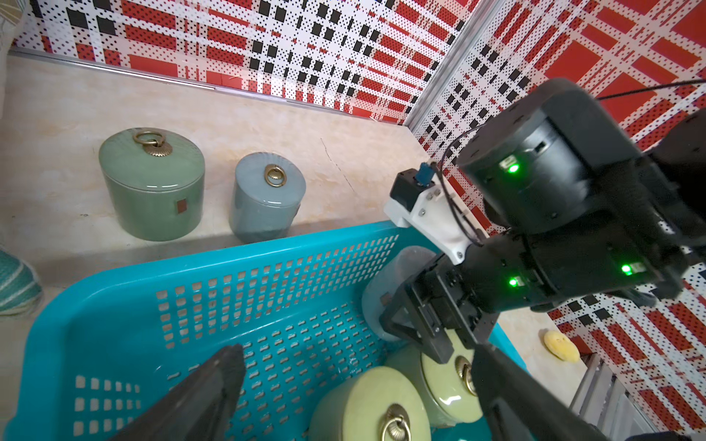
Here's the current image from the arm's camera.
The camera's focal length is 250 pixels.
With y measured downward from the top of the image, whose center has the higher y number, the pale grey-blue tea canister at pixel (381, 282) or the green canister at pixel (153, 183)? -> the pale grey-blue tea canister
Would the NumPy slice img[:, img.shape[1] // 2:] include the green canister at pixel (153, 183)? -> no
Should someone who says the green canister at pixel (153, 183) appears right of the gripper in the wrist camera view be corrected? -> yes
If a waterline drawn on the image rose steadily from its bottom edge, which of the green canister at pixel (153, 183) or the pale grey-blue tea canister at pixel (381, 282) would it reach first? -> the pale grey-blue tea canister
